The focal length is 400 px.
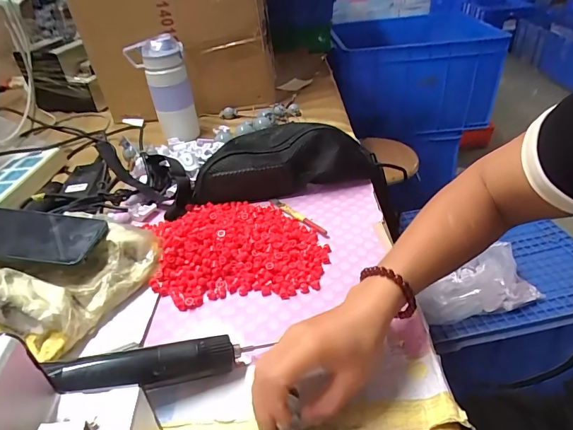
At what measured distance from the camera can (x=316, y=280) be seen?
453 mm

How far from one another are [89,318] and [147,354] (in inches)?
4.18

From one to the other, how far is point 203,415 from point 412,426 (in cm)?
17.2

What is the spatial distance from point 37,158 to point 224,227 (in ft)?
1.624

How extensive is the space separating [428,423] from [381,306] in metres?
0.097

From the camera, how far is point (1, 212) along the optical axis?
504 mm

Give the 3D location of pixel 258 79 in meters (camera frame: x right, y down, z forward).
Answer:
(-0.073, -0.350, 1.038)

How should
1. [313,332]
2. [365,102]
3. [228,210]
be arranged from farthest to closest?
1. [365,102]
2. [228,210]
3. [313,332]

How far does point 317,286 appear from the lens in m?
0.448

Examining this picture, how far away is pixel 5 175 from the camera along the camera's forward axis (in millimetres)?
726

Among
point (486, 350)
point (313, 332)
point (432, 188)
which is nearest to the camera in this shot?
point (313, 332)

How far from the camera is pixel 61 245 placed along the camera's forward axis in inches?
17.98

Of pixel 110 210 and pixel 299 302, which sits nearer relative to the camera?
pixel 299 302

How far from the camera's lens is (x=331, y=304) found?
43.0 centimetres

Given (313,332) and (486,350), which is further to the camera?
(486,350)

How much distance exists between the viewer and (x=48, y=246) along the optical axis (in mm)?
456

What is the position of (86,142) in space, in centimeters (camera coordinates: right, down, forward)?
(-43.5, -15.8, 87.7)

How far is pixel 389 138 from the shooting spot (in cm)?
159.8

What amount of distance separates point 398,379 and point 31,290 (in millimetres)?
369

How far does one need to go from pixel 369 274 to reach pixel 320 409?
0.126 meters

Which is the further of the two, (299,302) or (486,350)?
(486,350)

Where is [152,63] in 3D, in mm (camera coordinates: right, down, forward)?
(-272, -309, 820)

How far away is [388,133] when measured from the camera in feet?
5.288
